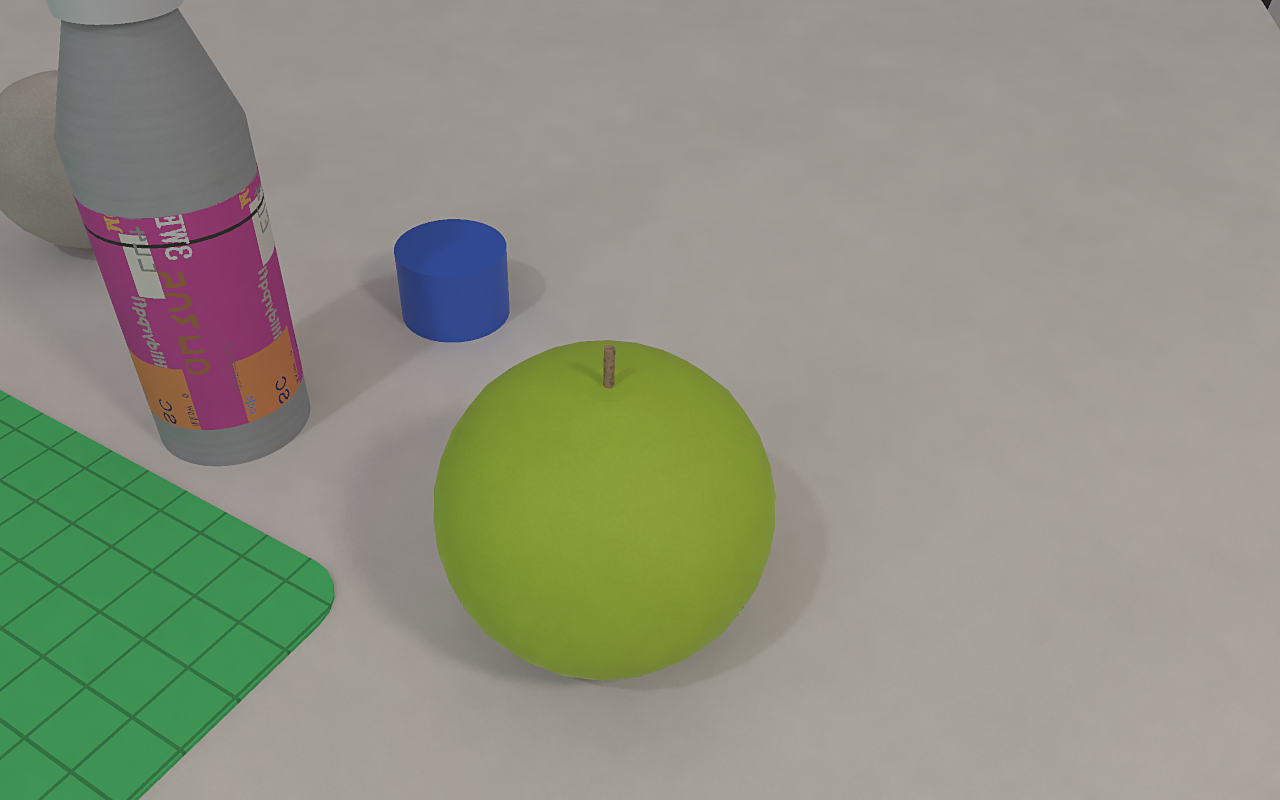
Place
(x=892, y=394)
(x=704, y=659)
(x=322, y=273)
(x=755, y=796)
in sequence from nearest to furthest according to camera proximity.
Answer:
(x=755, y=796) → (x=704, y=659) → (x=892, y=394) → (x=322, y=273)

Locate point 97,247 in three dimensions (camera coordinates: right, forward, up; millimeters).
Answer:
(-144, 264, 40)

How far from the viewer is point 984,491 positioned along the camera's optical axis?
0.313 metres

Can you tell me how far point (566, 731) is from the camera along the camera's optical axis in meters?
0.242

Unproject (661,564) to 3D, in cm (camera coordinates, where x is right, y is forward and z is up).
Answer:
(0.5, 20.9, -3.5)

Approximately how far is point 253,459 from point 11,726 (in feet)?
0.324

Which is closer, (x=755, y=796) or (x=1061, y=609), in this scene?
(x=755, y=796)

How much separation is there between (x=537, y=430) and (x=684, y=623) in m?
0.053

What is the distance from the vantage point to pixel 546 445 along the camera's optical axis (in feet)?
0.698

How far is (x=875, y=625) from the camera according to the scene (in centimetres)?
27.1

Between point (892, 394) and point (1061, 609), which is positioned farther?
point (892, 394)

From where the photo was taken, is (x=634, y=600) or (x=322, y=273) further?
(x=322, y=273)

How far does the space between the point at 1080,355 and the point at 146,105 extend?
0.316 m

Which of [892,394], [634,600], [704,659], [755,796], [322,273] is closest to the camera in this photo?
[634,600]

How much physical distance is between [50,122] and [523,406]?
247 mm

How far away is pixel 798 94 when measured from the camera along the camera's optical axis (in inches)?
21.60

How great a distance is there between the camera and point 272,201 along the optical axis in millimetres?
434

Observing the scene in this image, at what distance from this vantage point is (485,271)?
349 mm

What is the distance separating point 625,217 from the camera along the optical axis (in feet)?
1.431

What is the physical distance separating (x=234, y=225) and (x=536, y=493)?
0.123 m

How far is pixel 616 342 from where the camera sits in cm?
24.5

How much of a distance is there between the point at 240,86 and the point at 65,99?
308mm

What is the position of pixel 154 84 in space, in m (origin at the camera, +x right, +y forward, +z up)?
(-0.117, 0.239, 0.076)
